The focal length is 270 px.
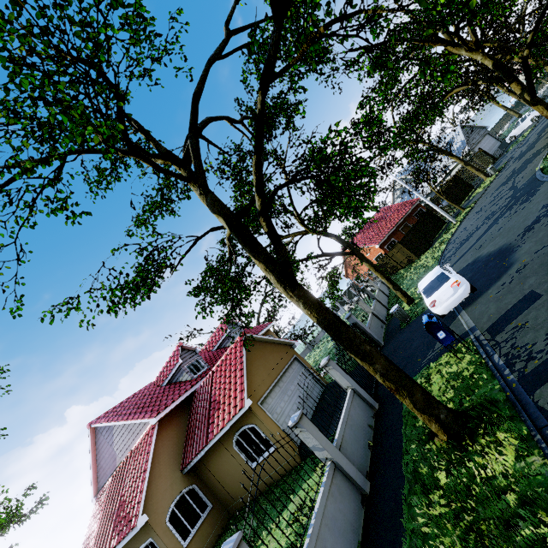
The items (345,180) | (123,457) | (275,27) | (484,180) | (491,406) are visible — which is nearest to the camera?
(275,27)

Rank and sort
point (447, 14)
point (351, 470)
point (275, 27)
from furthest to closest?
1. point (447, 14)
2. point (351, 470)
3. point (275, 27)

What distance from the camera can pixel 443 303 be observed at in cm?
1072

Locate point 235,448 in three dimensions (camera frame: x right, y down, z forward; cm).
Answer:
(-181, 828, 1302)

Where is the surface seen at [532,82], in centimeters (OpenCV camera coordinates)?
(1289, -955, 1368)

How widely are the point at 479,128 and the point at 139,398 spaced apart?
5254 centimetres

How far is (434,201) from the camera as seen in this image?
43.0m

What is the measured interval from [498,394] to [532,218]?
31.8 ft

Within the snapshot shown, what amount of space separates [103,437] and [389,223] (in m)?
35.8

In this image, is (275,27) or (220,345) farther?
(220,345)

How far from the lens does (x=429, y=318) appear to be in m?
8.68

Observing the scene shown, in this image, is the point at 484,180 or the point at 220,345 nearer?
the point at 220,345

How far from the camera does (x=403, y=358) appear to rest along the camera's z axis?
1143cm

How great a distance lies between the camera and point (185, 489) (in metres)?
13.7

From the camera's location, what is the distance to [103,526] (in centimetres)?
1502

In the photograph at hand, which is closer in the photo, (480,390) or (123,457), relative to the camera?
(480,390)

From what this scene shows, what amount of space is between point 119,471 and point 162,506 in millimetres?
6262

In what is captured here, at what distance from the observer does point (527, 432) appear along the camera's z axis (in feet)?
15.8

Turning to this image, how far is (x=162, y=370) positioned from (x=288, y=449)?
498 inches

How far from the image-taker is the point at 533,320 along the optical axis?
6812 millimetres

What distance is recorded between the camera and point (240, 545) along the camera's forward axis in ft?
14.7

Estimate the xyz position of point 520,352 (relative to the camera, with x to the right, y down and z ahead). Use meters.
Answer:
(5.75, 1.83, 6.40)

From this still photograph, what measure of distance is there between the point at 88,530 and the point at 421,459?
2214 centimetres
